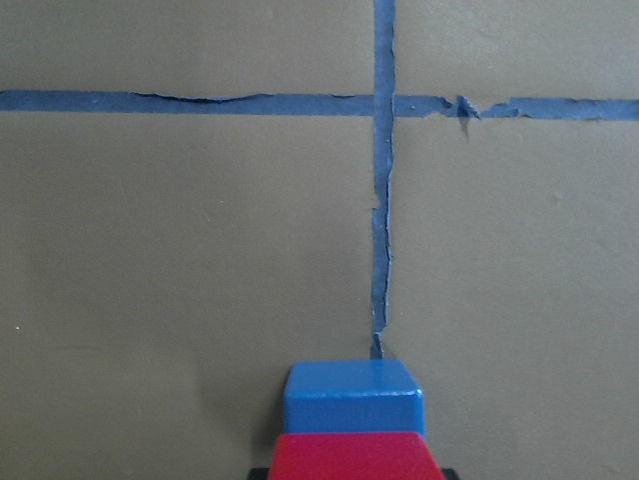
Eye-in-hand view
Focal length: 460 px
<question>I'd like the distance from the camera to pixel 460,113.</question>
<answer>~21.8 centimetres</answer>
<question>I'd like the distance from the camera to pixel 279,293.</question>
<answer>~21.7 centimetres</answer>
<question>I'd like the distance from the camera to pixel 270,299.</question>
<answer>~21.7 centimetres</answer>
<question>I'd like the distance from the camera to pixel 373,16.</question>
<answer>~21.9 centimetres</answer>
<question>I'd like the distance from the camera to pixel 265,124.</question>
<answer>~21.8 centimetres</answer>
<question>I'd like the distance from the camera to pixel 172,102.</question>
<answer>~21.8 centimetres</answer>
